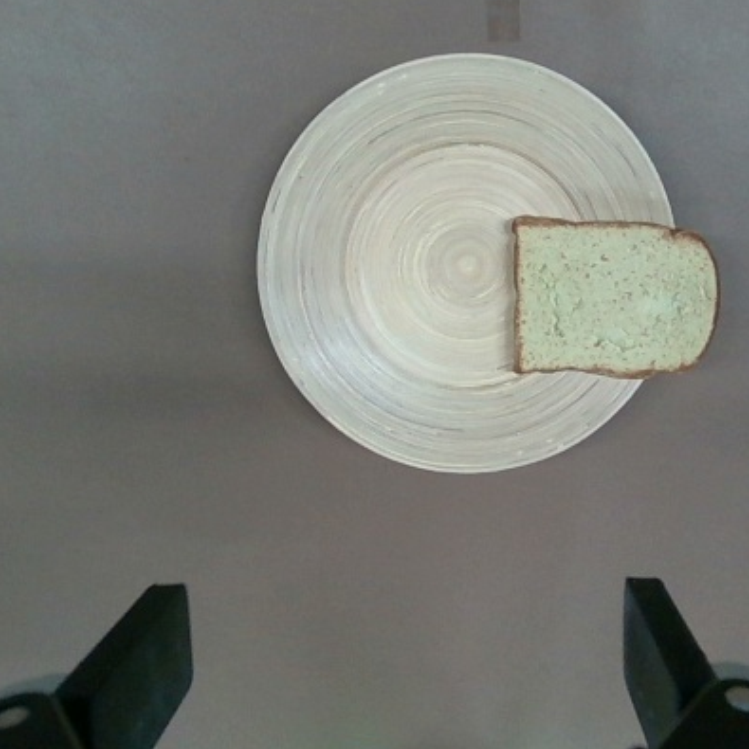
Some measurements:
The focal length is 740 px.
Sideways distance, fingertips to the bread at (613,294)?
Best guess: 4.7 inches to the right.

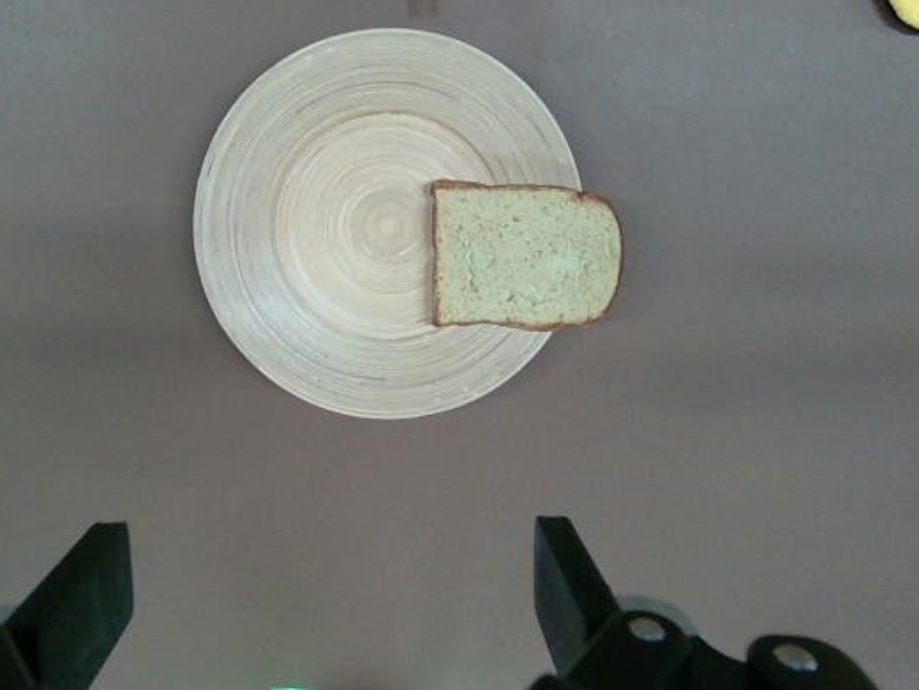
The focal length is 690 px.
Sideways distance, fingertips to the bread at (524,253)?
Best guess: 4.7 inches to the right.

